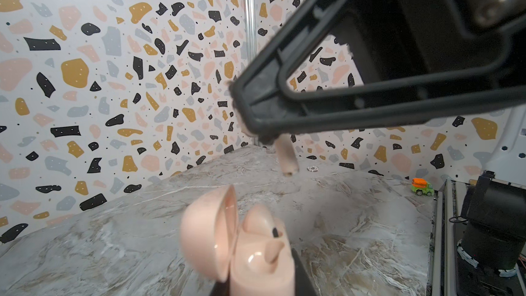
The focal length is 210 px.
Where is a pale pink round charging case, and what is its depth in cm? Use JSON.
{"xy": [225, 248], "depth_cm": 7.1}
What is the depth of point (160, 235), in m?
0.448
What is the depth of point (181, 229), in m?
0.069
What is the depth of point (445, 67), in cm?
6.1
